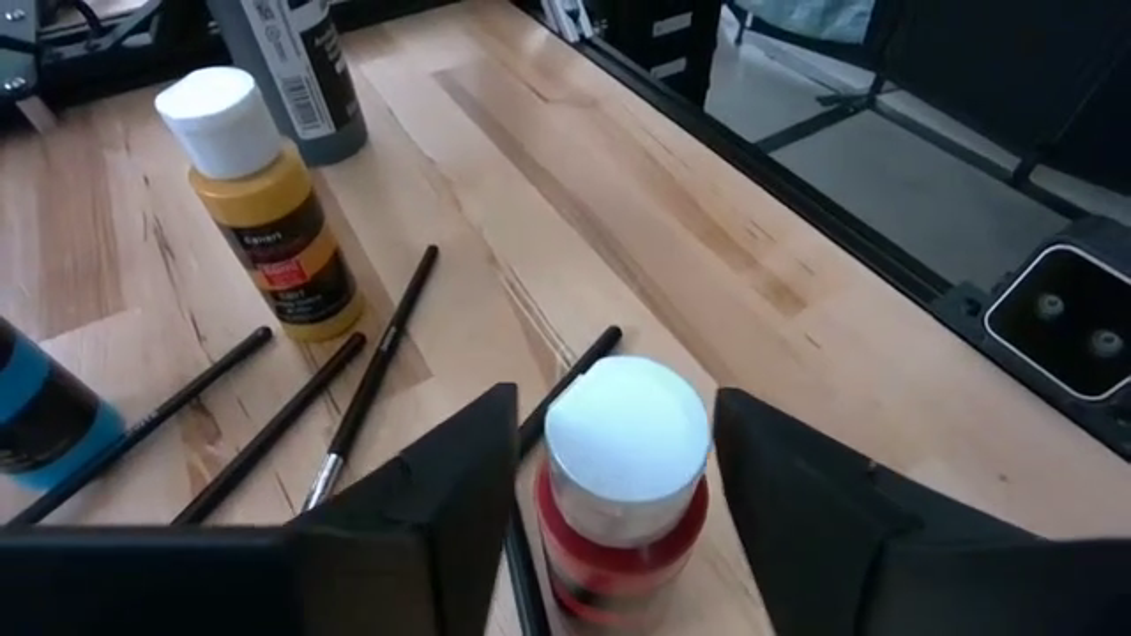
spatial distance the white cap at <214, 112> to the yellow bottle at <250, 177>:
22mm
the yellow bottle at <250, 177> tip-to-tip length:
101mm
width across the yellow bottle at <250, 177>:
33mm
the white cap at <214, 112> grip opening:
27mm
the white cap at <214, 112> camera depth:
164mm
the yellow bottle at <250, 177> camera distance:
181mm
